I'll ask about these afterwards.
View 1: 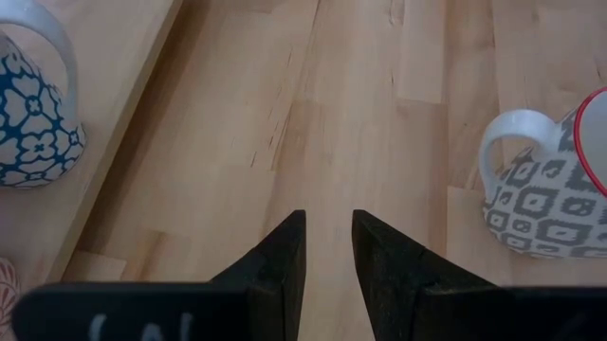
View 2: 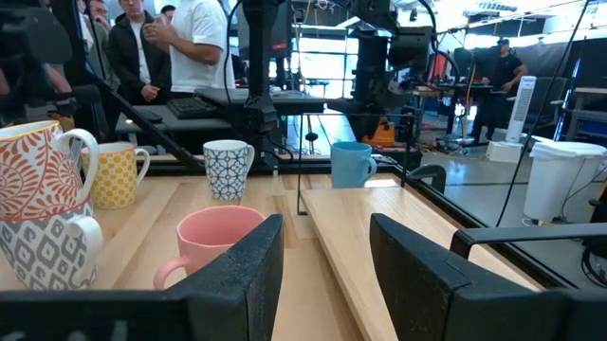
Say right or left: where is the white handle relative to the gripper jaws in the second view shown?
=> left
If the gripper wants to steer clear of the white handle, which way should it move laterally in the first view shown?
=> left
